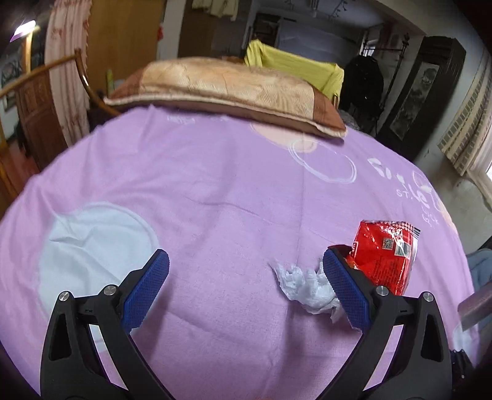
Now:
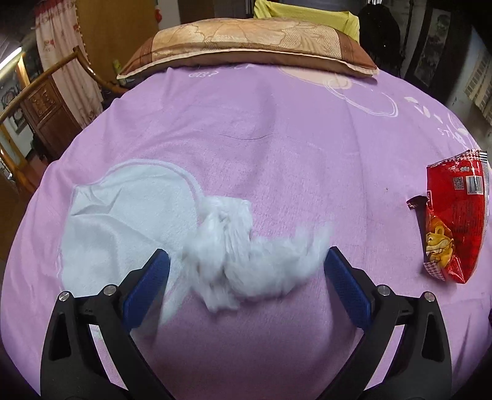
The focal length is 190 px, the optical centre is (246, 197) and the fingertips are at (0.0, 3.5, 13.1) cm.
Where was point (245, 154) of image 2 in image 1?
[198, 218]
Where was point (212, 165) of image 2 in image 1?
[169, 224]
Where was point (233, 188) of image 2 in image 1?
[184, 247]
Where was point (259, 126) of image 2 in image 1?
[215, 191]
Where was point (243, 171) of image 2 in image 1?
[193, 234]
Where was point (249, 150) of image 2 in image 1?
[202, 215]
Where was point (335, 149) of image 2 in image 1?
[279, 220]
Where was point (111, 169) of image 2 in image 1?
[87, 205]
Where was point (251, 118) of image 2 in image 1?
[211, 181]
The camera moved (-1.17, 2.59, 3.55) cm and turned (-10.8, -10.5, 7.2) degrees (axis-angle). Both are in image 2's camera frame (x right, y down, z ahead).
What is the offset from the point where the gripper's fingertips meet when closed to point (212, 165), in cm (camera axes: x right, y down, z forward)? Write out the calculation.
In image 1: (169, 224)
Lens distortion: too large to triangulate
Estimated depth ≈ 15.5 cm
Right of the camera = (x - centre x) * depth / focal length = (212 - 246) * 15.5 / 190 = -2.8 cm
Down from the camera = (y - centre y) * depth / focal length = (165 - 197) * 15.5 / 190 = -2.6 cm
Offset = (right, down, depth) - fingertips = (-2.8, -2.6, 15.5) - (0.0, 3.5, 13.1) = (-2.8, -6.1, 2.4) cm
If I closed now, would that point be between the fingertips? no
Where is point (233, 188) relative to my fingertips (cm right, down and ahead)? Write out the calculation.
In image 1: (184, 247)
Lens distortion: too large to triangulate
Estimated depth ≈ 14.2 cm
Right of the camera = (x - centre x) * depth / focal length = (233 - 246) * 14.2 / 190 = -1.0 cm
Down from the camera = (y - centre y) * depth / focal length = (188 - 197) * 14.2 / 190 = -0.7 cm
Offset = (right, down, depth) - fingertips = (-1.0, -0.7, 14.2) - (0.0, 3.5, 13.1) = (-1.0, -4.2, 1.1) cm
If I closed now, would that point be between the fingertips? no
